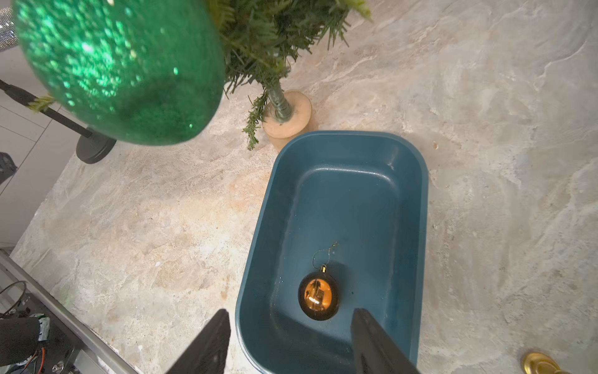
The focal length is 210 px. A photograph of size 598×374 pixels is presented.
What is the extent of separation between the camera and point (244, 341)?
0.22 metres

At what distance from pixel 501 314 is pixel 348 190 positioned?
0.19 metres

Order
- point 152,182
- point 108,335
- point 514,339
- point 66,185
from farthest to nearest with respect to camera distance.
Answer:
point 66,185 → point 152,182 → point 108,335 → point 514,339

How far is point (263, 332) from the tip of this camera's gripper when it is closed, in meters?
0.18

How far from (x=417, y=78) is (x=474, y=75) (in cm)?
6.8

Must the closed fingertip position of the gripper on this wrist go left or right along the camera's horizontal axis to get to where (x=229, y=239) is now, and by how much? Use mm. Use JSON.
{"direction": "left", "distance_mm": 93}

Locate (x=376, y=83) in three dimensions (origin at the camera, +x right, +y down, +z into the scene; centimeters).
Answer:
(13.6, -16.7, 32.7)

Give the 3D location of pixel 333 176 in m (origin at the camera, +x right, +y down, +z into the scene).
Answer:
(0.062, -0.029, 0.297)

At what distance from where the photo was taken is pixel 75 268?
15.75 inches

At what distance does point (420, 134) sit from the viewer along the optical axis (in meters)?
0.28

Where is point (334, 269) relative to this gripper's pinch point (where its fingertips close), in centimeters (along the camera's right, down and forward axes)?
(5.5, 3.2, 16.7)

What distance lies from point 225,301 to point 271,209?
140 millimetres

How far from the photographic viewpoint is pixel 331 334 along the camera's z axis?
0.788 ft

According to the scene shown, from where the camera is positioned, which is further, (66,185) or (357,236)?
(66,185)

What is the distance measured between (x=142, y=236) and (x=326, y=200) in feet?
1.09

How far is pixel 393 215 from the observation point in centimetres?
25.8

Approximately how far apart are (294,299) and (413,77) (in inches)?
13.40

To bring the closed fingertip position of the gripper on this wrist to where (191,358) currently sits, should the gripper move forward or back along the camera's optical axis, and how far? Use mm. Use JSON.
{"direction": "back", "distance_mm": 30}

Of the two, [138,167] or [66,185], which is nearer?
[138,167]

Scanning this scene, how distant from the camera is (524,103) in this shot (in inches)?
10.09

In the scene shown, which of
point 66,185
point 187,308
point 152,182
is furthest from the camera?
point 66,185

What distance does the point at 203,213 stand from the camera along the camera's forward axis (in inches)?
13.82

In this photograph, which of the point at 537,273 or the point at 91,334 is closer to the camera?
the point at 537,273

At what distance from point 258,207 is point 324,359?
197 mm

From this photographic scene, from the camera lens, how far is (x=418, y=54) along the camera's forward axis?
0.32 metres

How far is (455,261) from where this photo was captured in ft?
0.75

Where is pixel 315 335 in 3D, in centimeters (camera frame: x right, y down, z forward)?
(3.0, 14.9, 24.4)
